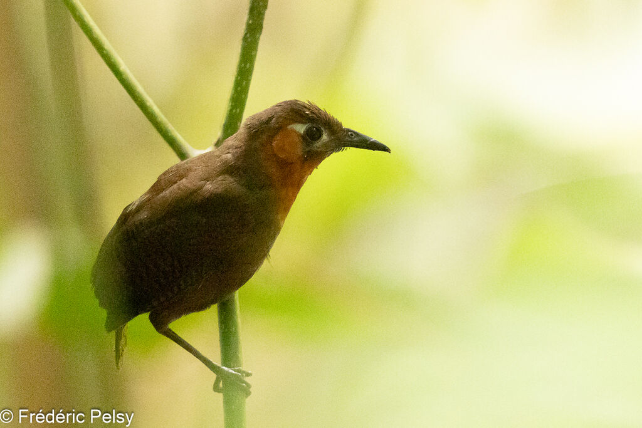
**Question:** For this image, determine the depth of the bird at pixel (214,222). Give it in cm. A rough figure will do.
**Answer:** 28 centimeters.

